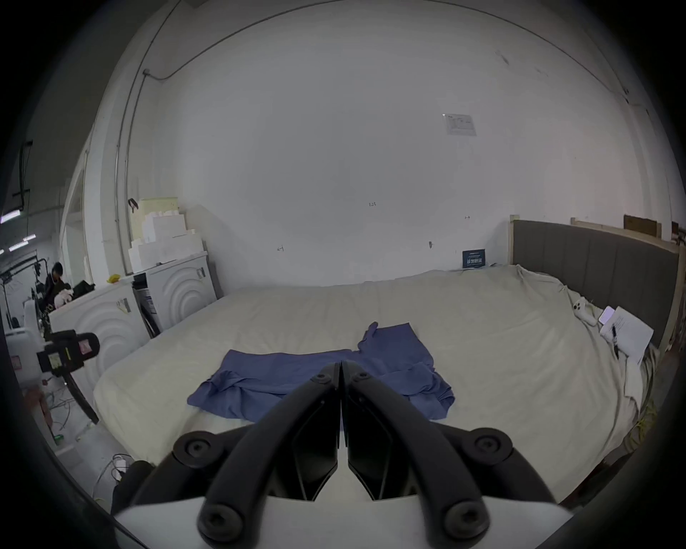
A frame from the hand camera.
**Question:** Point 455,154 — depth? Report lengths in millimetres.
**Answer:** The z-distance from the camera to point 455,154 is 1027 mm.

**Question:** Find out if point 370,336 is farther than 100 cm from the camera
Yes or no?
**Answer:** no

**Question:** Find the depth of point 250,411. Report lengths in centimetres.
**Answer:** Measured from the camera, point 250,411 is 36.4 cm away.

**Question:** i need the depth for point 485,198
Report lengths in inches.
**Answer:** The z-distance from the camera to point 485,198 is 42.0 in.

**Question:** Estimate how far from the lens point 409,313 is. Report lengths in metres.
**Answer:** Point 409,313 is at a depth of 0.741 m.

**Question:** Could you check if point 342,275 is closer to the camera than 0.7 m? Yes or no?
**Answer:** no

